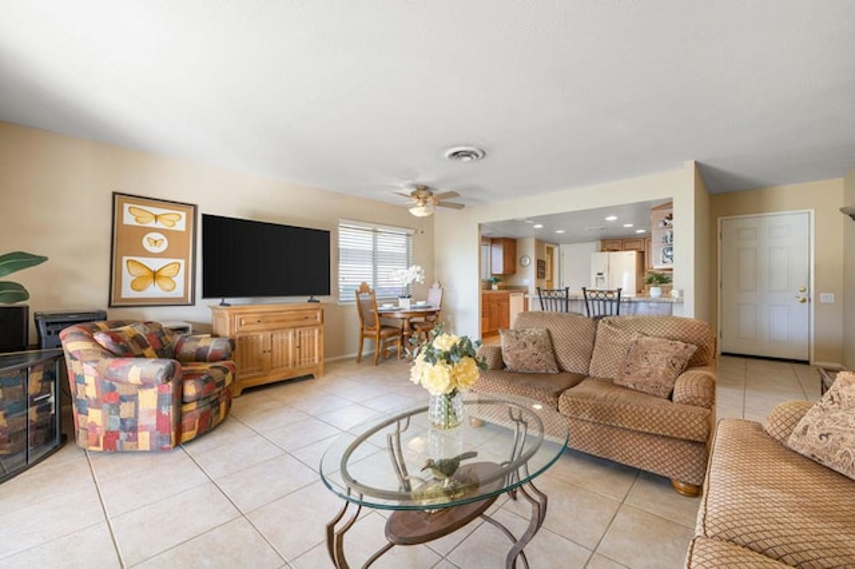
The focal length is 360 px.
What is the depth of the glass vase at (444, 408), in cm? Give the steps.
Edges: (446, 394), (446, 429)
True span ~ 17.4 cm
Span in the image = 429 - 394 = 35 px
Depth = focal length * true span / span in the image = 360 * 17.4 / 35 = 179.0 cm
